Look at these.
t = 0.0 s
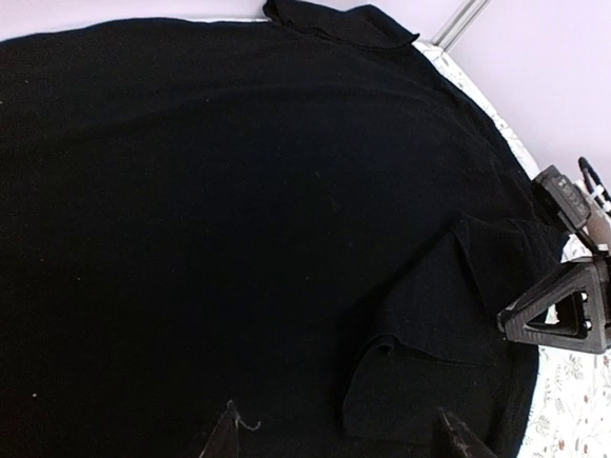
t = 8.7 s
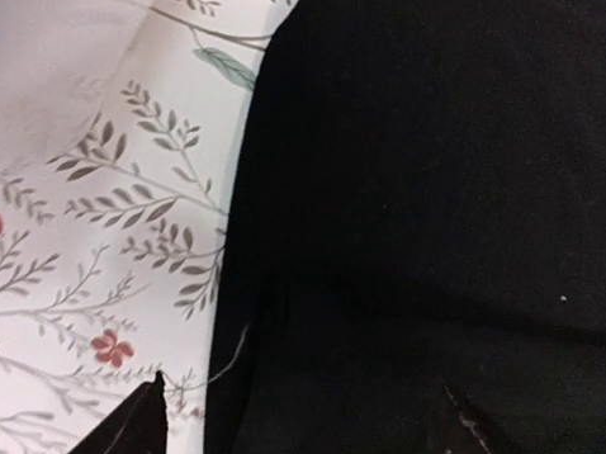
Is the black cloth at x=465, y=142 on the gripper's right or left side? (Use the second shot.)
right
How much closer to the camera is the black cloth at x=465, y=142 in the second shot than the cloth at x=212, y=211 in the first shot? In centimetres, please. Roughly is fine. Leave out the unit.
4
